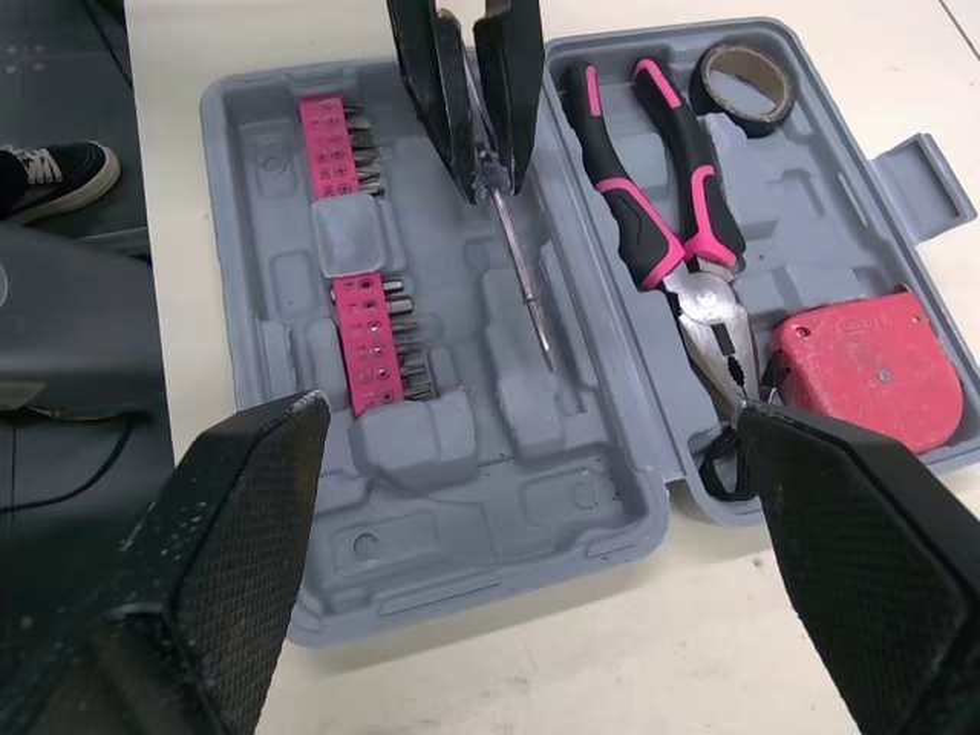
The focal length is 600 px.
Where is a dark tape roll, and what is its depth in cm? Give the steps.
Pixel: (740, 62)
Opposite edges: (696, 67), (789, 110)
Size in pixels = √((789 - 696)² + (110 - 67)²) = 102 px
Actual size ≈ 4.2 cm
Distance = focal length · actual size / size in pixels = 600 · 4.2 / 102 = 24.7 cm
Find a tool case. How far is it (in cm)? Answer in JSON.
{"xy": [522, 481], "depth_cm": 18.9}
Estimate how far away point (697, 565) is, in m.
0.194
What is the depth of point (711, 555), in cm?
19.5
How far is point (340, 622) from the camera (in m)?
0.162
